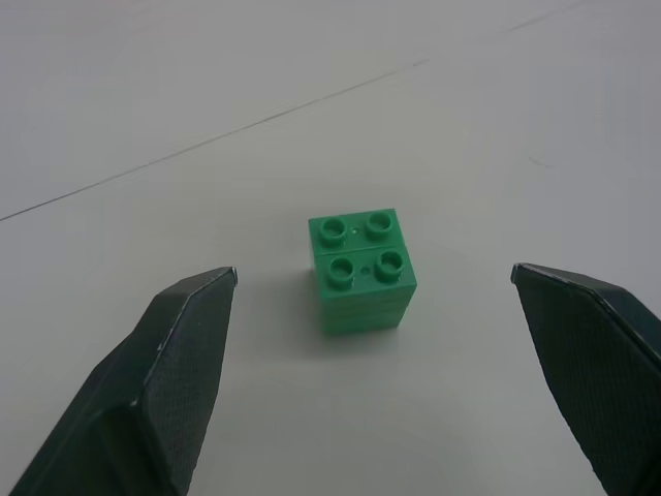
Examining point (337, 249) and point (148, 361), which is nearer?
point (148, 361)

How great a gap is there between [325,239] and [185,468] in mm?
84

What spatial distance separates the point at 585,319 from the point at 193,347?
7.0 cm

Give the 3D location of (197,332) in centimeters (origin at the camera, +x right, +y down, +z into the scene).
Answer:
(-2.4, 1.5, 7.4)

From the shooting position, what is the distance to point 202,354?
7.6 cm

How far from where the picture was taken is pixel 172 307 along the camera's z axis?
0.07 metres

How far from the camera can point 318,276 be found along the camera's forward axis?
13.6 centimetres

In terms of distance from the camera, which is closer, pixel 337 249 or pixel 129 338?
pixel 129 338

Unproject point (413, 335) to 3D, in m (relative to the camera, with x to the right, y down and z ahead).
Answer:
(0.031, 0.032, 0.152)

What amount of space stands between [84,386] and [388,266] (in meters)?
0.10

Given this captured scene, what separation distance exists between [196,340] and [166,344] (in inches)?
0.42

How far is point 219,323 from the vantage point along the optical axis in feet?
0.29

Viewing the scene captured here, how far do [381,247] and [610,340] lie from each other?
80 mm

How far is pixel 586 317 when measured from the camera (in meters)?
0.07

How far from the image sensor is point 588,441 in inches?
2.89

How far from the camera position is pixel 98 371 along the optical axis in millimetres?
61

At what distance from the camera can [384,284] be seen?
0.13 meters

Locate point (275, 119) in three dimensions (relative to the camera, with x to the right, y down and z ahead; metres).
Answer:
(-0.031, -0.073, 0.227)

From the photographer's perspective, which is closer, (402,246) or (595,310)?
(595,310)

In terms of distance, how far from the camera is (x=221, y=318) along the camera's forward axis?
0.293 feet
